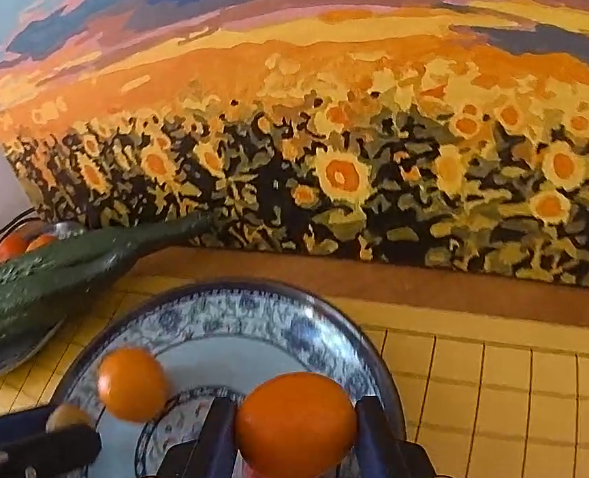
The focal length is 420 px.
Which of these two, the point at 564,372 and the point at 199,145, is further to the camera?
the point at 199,145

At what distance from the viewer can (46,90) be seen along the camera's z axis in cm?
22.4

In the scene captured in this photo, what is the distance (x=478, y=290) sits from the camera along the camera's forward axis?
20.2 centimetres

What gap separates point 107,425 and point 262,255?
0.440 ft

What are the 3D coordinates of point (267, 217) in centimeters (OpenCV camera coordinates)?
(-1.5, -1.2, 23.6)

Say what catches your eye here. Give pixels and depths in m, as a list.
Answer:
- orange (296, 428): 0.097 m

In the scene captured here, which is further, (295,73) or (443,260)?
(443,260)

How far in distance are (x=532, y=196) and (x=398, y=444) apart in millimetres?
137

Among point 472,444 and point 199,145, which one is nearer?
point 472,444

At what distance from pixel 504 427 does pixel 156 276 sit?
218mm

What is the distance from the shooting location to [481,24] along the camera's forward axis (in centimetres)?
13.2

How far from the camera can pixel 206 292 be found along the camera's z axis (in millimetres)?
214

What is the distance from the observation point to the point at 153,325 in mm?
212

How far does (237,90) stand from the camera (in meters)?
0.19

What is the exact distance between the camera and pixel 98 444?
0.14 meters

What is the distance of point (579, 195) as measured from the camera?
0.16 meters

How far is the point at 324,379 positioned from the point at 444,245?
0.405 feet

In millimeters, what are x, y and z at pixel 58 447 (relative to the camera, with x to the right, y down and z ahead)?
(-90, 75, 125)
